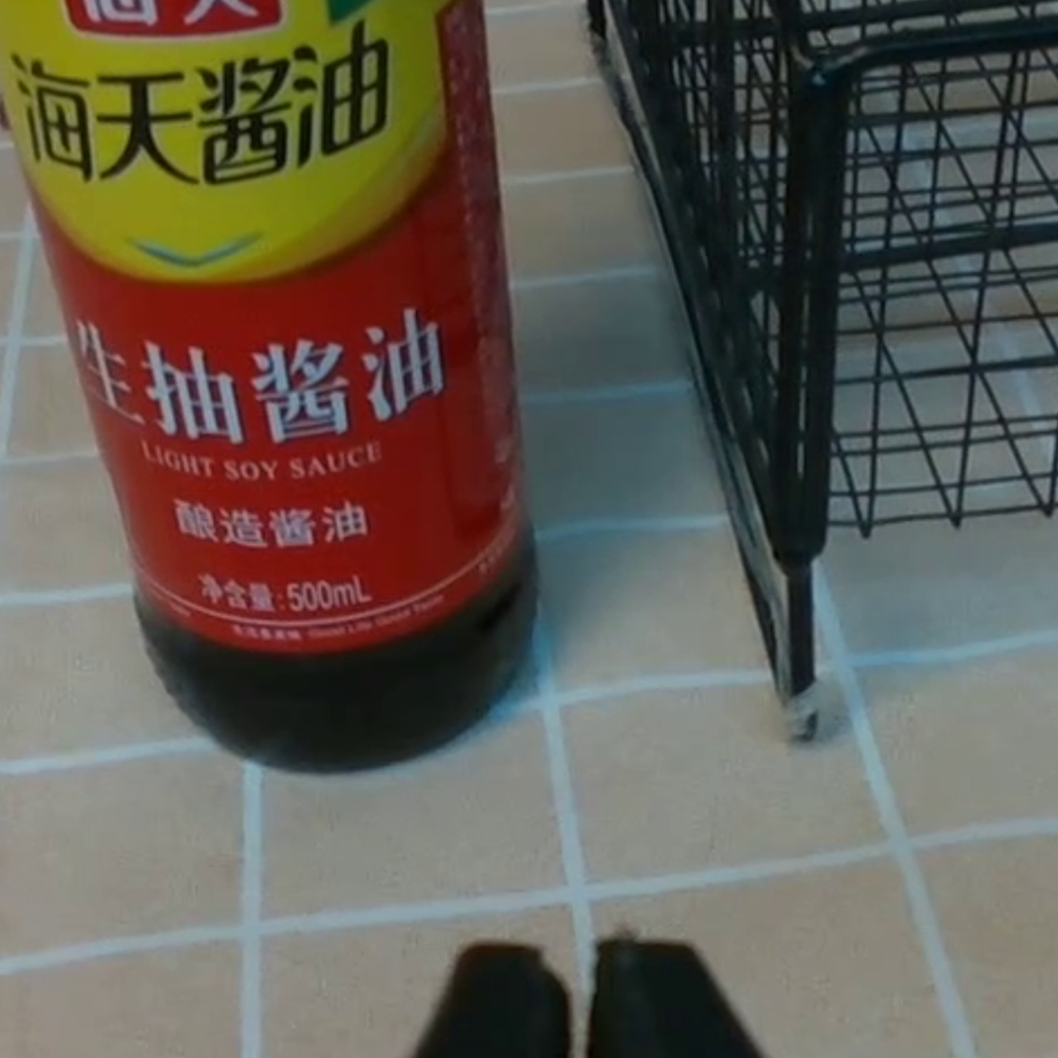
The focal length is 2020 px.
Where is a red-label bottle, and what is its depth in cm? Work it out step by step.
Location: (257, 270)
Endpoints: (51, 268), (501, 227)
Size in pixels = √((501 - 51)² + (268 - 227)²) = 452 px
Physical size ≈ 6.1 cm
Distance from the camera = focal length · physical size / size in pixels = 2020 · 6.1 / 452 = 27.3 cm
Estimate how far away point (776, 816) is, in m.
0.320
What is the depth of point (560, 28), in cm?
50.8
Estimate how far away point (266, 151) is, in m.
0.249
